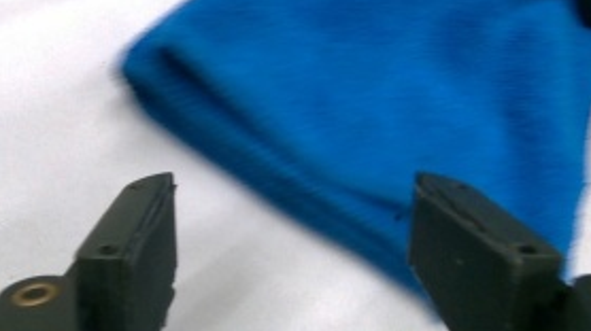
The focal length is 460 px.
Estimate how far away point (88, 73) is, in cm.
17.4
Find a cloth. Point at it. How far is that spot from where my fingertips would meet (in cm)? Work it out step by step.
Where the fingertips would meet: at (284, 211), depth ≈ 11.4 cm
Cloth: at (383, 56), depth ≈ 18.2 cm
Forward = object depth − fingertip depth = 18.2 − 11.4 = 6.8 cm
Right of the fingertips ≈ 4.5 cm
Down from the fingertips ≈ -5.7 cm
Straight-line distance = √(forward² + right² + down²) = √(6.8² + 4.5² + (-5.7)²) = 9.9 cm
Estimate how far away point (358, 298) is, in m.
0.14
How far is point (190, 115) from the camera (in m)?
0.16
